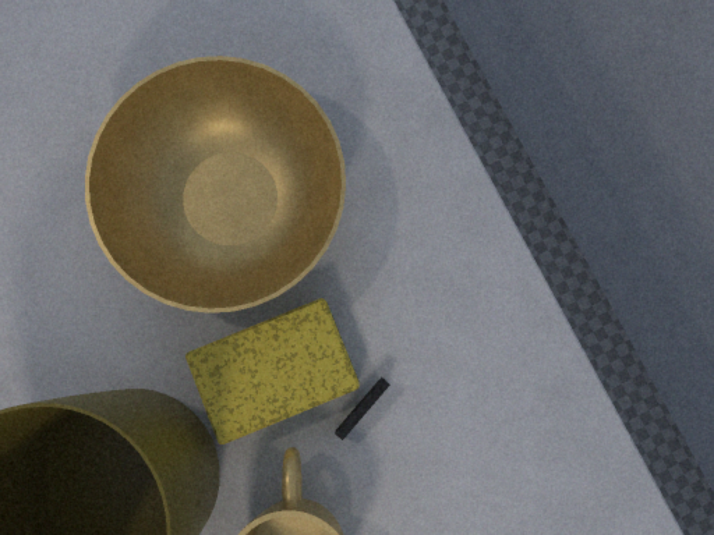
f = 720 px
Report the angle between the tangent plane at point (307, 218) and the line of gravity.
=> Around 45 deg
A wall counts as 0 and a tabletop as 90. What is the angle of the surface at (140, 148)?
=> Around 36 deg
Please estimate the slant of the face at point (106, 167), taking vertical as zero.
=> Around 21 deg
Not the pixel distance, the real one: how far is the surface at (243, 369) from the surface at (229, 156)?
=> Around 16.3 cm
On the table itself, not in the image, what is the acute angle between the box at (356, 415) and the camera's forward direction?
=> Around 39 deg
